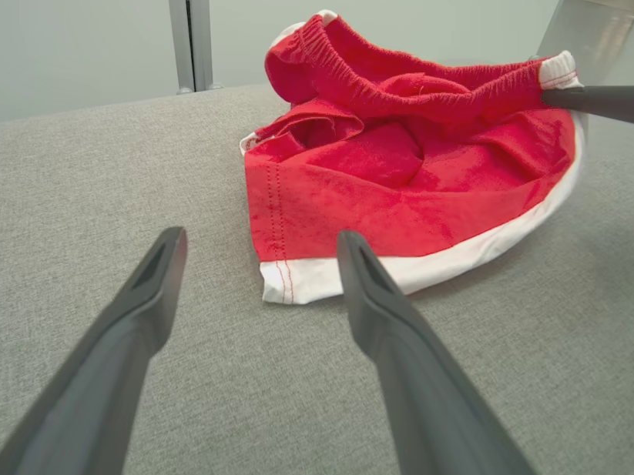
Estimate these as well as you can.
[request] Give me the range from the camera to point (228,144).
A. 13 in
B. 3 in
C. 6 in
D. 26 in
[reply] A
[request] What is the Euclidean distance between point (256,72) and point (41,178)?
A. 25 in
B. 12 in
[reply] A
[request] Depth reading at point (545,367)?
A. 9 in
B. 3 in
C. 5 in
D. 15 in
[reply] A
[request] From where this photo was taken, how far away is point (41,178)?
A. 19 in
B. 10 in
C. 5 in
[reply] B
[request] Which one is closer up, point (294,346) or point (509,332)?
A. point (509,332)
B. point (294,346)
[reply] B
